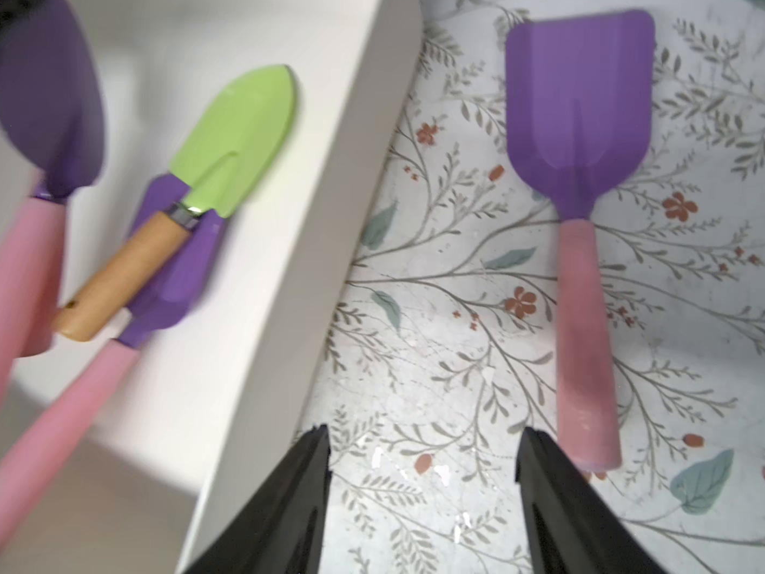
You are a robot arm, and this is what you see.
Break down the path from the hand to the green trowel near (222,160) into its three gripper-frame parts. Use cm. Return JSON. Positive means right and down and forward.
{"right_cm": -13.4, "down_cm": -2.8, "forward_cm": 16.8}
Break down the path from the hand to the purple shovel near (579,65) into its three gripper-frame parts. Use cm. Return JSON. Use signs: + is right and down and forward.
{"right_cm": 7.7, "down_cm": -8.1, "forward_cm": 14.6}
